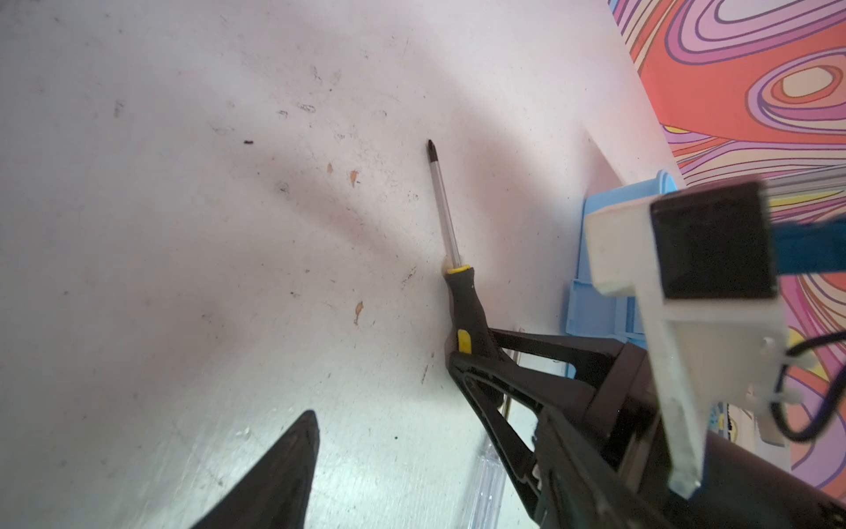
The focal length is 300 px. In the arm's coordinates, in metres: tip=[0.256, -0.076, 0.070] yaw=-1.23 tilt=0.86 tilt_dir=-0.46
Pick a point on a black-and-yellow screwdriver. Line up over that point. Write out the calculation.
Black-and-yellow screwdriver: at (468, 313)
Going straight down, the gripper lands at: (339, 383)
Error right in the picture ≈ 0.077 m
Error up in the picture ≈ 0.028 m
Picture right, in the arm's axes = (cos(yaw), sin(yaw)) = (cos(-1.23), sin(-1.23)) = (0.334, -0.942)
Picture up, in the arm's axes = (-sin(yaw), cos(yaw)) = (0.942, 0.334)
Move = error right · picture right + error up · picture up = 0.077 · (0.334, -0.942) + 0.028 · (0.942, 0.334) = (0.052, -0.063) m
Target = tip + move = (0.256, -0.076) + (0.052, -0.063) = (0.308, -0.139) m
Distance to move = √(0.052² + (-0.063)²) = 0.082 m
Lined up already (within 0.02 m)? 0.082 ≥ 0.02, so no
